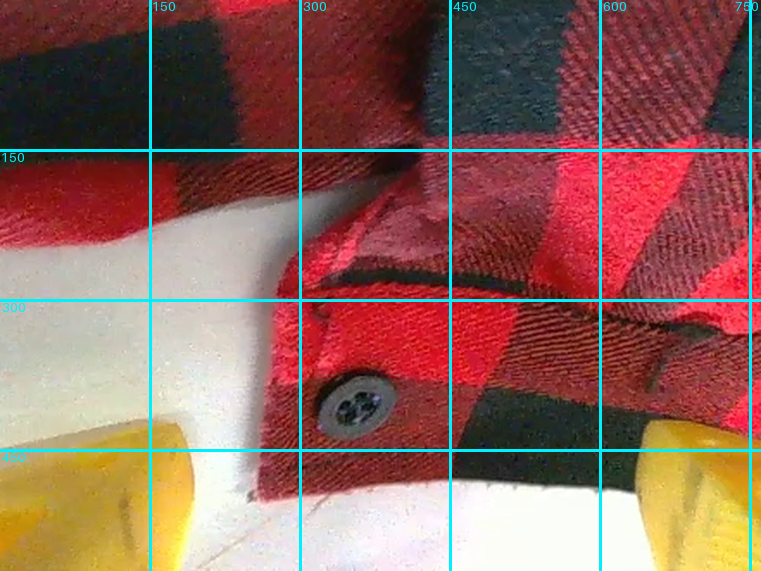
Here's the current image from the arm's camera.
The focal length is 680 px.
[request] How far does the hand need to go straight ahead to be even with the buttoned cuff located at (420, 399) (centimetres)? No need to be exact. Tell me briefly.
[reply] Approximately 1 cm.
